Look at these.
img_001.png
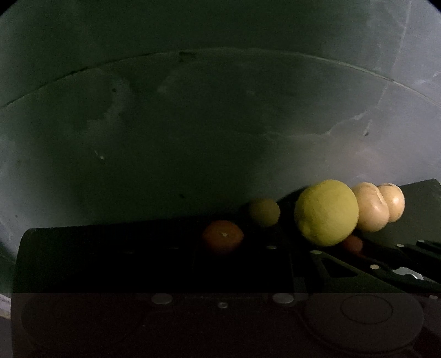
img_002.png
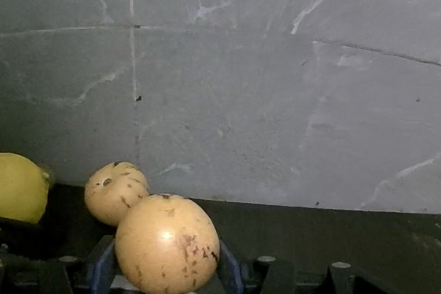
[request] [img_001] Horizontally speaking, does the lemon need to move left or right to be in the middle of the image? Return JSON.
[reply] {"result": "left"}
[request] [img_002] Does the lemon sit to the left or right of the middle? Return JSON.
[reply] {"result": "left"}
